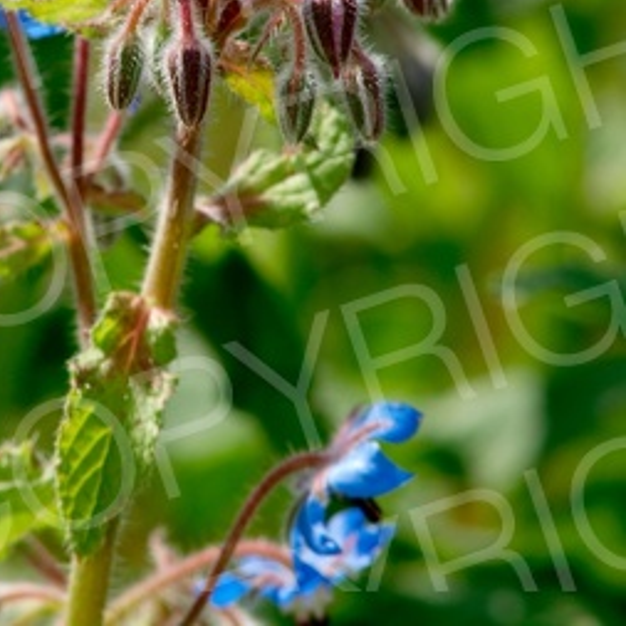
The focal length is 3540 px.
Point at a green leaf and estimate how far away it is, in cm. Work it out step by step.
Pixel: (112, 419)
Endpoints: (77, 553), (142, 300)
Apparent span = √((142 - 77)² + (553 - 300)²) = 261 px
Actual span ≈ 2.5 cm
Distance from the camera = focal length × actual span / apparent span = 3540 × 2.5 / 261 = 33.9 cm
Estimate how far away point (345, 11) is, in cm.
33.5
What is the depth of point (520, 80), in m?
0.564
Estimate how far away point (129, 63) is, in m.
0.339
